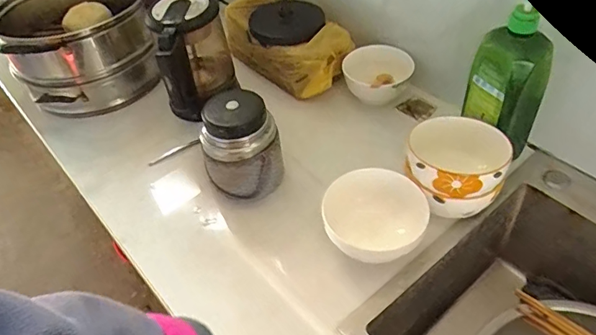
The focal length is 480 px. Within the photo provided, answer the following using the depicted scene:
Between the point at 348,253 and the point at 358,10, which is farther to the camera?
the point at 358,10

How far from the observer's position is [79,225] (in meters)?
1.586

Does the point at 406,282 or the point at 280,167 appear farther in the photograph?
the point at 280,167

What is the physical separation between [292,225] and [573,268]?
44.4cm

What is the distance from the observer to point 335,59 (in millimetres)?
861

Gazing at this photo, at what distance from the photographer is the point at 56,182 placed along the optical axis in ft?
5.711

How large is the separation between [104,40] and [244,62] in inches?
9.96

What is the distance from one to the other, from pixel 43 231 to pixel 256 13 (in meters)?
1.166

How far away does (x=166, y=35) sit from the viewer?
741 millimetres

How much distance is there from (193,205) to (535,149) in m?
0.546

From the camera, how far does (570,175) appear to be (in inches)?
28.33

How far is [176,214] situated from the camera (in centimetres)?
73.5

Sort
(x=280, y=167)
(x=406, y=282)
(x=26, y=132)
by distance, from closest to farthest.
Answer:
(x=406, y=282)
(x=280, y=167)
(x=26, y=132)

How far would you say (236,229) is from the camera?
703 millimetres

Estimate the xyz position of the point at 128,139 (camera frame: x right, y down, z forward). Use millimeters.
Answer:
(-303, -50, 855)

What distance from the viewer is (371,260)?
0.620 meters

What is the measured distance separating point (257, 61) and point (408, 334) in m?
0.548

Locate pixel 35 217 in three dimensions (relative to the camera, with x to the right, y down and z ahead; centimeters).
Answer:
(-90.4, 17.2, 164.1)

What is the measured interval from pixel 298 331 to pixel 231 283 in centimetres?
11.4

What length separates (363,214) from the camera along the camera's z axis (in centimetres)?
65.5

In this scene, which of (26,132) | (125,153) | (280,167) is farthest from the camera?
(26,132)

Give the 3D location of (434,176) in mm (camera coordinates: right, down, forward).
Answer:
(177, 12, 618)

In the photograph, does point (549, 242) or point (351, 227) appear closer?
point (351, 227)
